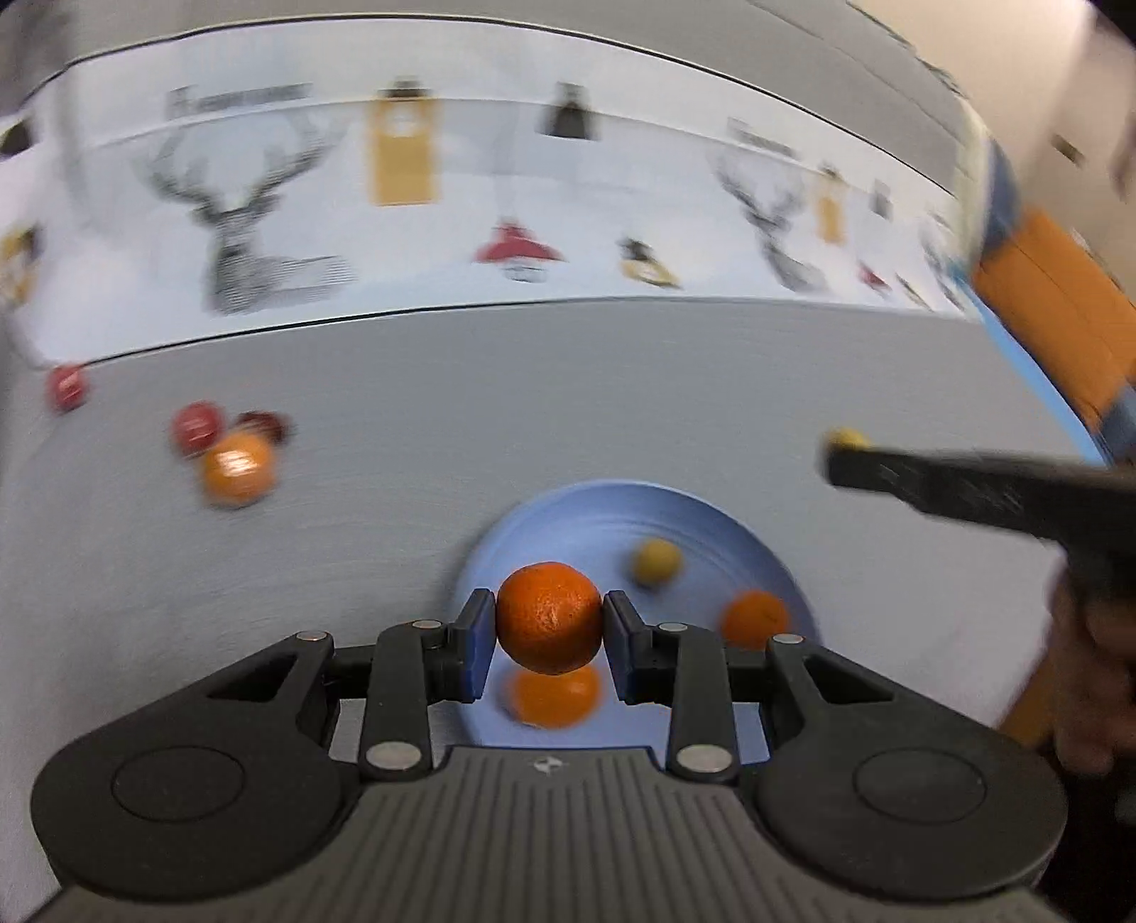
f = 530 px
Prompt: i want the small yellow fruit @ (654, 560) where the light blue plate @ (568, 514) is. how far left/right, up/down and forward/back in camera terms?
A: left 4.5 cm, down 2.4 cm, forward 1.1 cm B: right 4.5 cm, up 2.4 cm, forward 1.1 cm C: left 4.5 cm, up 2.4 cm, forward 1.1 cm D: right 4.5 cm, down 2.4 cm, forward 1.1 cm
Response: C

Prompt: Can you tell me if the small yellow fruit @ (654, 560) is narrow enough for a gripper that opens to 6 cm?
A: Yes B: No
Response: A

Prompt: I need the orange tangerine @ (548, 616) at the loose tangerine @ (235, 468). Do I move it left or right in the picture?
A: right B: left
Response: B

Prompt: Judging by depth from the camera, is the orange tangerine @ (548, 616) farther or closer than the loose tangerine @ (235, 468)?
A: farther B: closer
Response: B

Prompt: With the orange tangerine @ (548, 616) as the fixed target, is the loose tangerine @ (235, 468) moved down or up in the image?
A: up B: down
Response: B

